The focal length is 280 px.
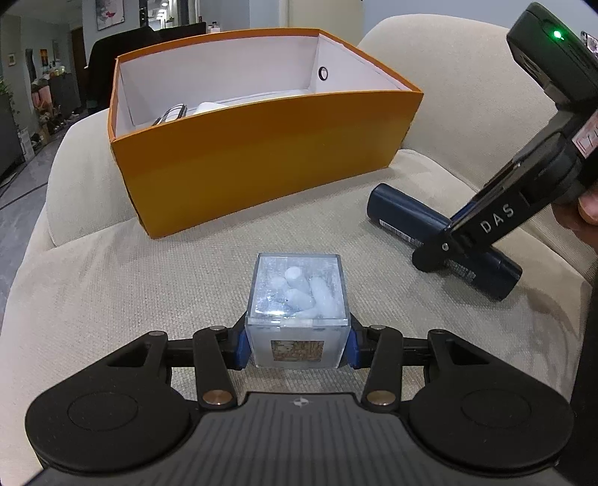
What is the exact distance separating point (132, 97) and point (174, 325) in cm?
29.5

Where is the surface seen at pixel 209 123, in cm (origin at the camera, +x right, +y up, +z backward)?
(-5.9, 8.3, -16.4)

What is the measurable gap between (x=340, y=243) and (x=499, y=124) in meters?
0.305

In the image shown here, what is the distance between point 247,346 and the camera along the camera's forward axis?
108 mm

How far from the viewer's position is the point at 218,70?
306 mm

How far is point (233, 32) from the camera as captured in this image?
267 millimetres

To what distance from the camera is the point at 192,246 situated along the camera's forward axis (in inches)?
8.28

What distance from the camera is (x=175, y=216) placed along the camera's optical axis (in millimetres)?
212

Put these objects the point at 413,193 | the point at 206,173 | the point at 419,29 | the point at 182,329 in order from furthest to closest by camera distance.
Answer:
the point at 419,29 → the point at 413,193 → the point at 206,173 → the point at 182,329

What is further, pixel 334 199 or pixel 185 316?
pixel 334 199

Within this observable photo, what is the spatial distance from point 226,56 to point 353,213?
26.6cm

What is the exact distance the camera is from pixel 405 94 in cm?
22.6

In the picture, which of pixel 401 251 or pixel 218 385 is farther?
pixel 401 251

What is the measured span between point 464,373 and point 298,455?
5.0 cm

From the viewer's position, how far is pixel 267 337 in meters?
0.109

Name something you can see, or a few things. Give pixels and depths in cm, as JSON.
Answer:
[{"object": "beige sofa cushion", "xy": [150, 292], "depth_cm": 17.3}]

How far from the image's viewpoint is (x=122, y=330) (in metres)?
0.149

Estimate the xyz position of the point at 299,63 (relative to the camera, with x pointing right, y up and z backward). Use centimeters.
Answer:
(0.1, 28.1, -35.5)
